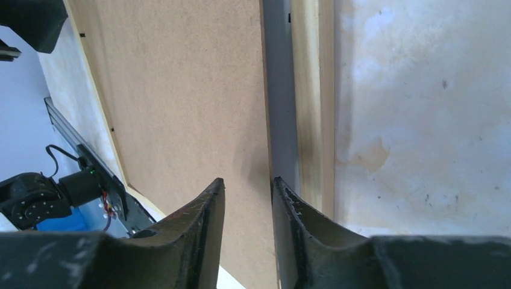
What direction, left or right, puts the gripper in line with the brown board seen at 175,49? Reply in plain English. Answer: From the hand's current position, the brown board seen at 175,49 is to the left.
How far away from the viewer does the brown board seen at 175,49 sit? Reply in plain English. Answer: The brown board seen at 175,49 is at a depth of 20.1 centimetres.
